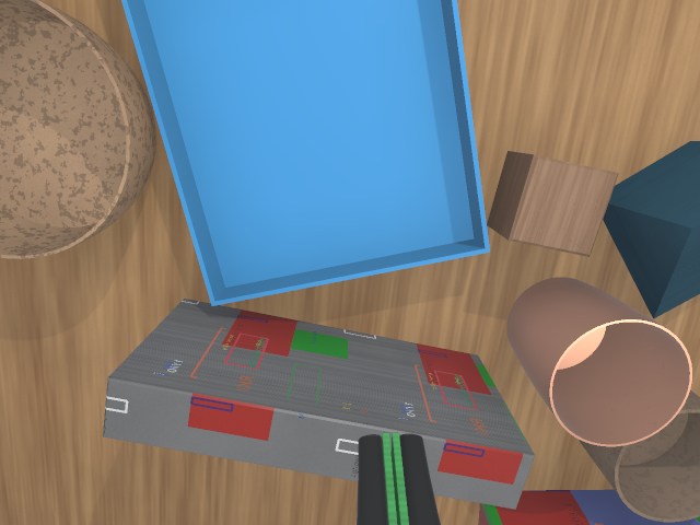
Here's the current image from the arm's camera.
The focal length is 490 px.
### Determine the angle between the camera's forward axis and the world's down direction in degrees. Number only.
15

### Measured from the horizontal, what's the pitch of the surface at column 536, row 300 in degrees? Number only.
86

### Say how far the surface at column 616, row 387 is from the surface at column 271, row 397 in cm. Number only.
16.8

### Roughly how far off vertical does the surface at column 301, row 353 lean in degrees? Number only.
0

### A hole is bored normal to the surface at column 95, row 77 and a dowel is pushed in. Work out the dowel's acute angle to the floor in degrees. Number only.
90

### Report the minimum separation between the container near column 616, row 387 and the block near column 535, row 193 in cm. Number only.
1.8

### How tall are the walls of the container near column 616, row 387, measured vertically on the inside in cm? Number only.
6.2

